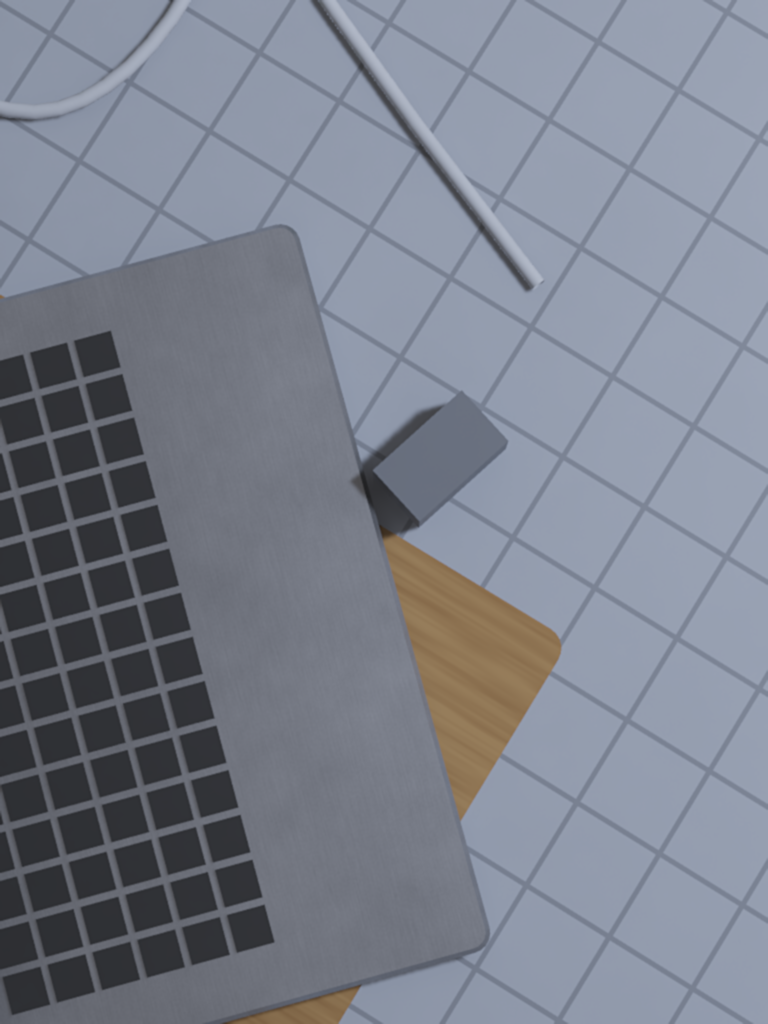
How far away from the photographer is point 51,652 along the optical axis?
119.5 cm

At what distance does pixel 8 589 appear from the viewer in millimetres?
1199

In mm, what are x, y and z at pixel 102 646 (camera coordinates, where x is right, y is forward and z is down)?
(-117, 1196, 56)

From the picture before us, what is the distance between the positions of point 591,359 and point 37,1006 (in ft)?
1.161

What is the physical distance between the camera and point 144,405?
120.7 centimetres

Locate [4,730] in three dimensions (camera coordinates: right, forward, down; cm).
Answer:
(-15.7, 119.2, 9.0)

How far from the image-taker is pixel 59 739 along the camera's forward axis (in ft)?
3.908

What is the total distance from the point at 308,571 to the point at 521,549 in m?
0.091

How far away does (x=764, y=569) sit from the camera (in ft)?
3.977

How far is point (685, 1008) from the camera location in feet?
3.913

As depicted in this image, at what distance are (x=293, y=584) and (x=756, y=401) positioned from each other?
0.210 metres

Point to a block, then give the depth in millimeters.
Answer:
(440, 458), 1190 millimeters

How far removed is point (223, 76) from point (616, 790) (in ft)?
1.135

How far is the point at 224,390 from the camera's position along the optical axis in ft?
3.962

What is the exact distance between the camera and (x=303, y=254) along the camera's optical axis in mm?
1216
